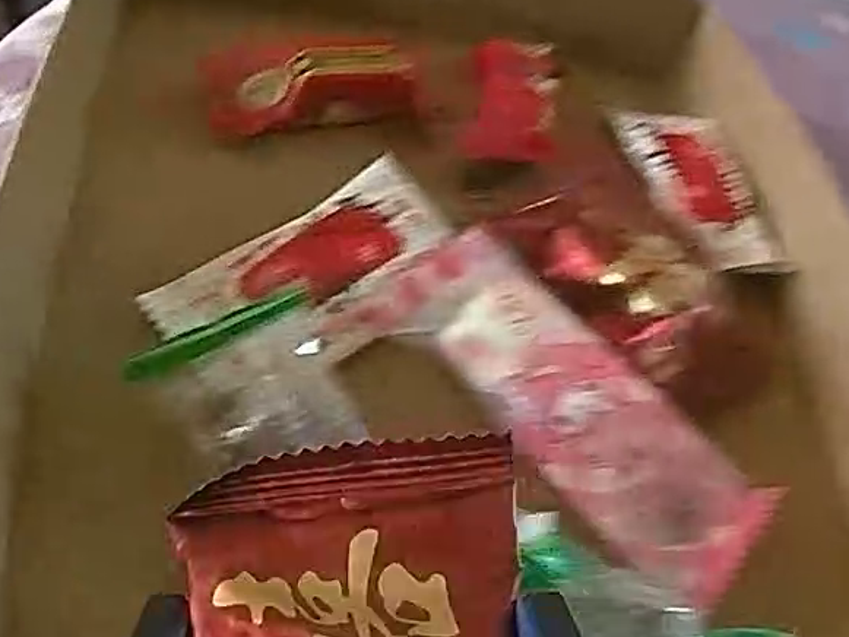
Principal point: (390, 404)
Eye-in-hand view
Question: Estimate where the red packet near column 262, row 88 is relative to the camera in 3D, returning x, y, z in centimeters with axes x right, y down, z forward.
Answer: -2.5, -7.9, 22.8

